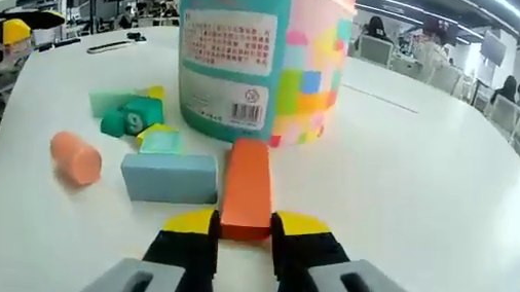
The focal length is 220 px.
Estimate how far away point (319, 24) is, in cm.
15.1
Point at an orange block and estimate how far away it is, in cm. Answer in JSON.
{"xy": [248, 198], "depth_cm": 11.9}
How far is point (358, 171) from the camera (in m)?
0.174
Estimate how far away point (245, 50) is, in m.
0.163
